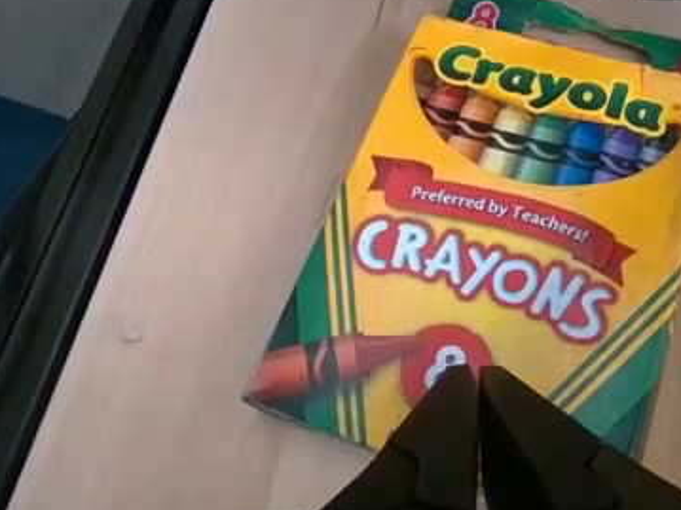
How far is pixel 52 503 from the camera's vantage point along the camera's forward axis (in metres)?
0.12

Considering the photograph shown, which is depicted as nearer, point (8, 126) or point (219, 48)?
point (219, 48)

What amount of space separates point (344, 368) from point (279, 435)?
0.02m

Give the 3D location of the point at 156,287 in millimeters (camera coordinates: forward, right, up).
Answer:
(134, -37, -7)

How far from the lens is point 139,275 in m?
0.14

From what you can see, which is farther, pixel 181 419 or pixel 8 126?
pixel 8 126

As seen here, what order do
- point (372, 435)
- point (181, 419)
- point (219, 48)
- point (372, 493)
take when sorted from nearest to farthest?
point (372, 493)
point (372, 435)
point (181, 419)
point (219, 48)

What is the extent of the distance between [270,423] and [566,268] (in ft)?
0.20

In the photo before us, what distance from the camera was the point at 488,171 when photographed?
11.7 centimetres

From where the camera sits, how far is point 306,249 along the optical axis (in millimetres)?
131

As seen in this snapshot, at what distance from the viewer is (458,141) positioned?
0.12 metres

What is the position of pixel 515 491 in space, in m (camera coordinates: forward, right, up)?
(0.075, 0.022, -0.030)

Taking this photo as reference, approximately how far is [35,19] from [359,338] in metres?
1.40

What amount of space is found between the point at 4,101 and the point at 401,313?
0.54m

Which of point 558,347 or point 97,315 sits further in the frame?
point 97,315

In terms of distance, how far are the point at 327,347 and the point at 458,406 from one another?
1.17 inches

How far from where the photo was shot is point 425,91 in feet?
0.42

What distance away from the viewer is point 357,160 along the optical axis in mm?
121

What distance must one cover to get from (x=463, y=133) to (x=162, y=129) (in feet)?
0.23

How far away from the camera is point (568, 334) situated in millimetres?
102

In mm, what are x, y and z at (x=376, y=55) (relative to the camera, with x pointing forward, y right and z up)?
(147, 9, 47)

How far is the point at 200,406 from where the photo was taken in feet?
0.40

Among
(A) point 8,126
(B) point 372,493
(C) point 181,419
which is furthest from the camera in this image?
(A) point 8,126
